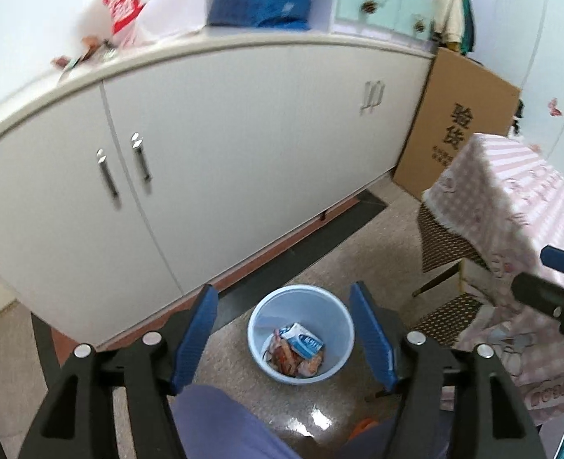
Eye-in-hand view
Input: Need depth of point (346,277) from the camera. (in millimetres) No need to be exact.
Output: 948 mm
Input: Tell me how far into the scene point (304,56) sits, measured from the camera. (in millimetres) No need to be exact.
Output: 475 mm
Input: Is it the case that point (378,154) lies farther from the camera than point (263,402)? Return a boolean.
Output: true
Input: Point (176,254) or point (189,196), which one's closer?
Output: point (189,196)
Input: Checking: how far is point (189,196) from point (346,277) (millimetres)? No need to be exact.
Output: 665 mm
Input: I'd like the distance from the camera to point (380,259). (in millimetres) No need to be exact.
Output: 1006 mm
Input: Measure the straight-line distance from point (380,259) to point (304,56). (in millimetres) No need to be exact.
Output: 825 mm
